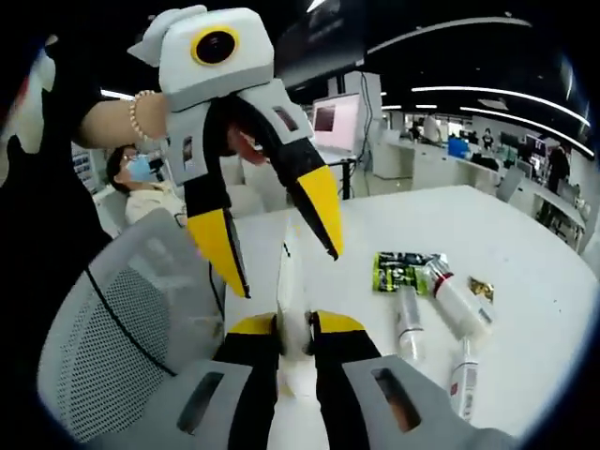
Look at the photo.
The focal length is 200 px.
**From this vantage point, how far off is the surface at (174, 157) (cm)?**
9.9

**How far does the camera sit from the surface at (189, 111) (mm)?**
104

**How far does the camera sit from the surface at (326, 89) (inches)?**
172.7

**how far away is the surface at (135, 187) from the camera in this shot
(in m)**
0.615

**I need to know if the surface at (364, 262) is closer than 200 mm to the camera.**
Nope

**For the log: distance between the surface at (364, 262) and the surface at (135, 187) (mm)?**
870

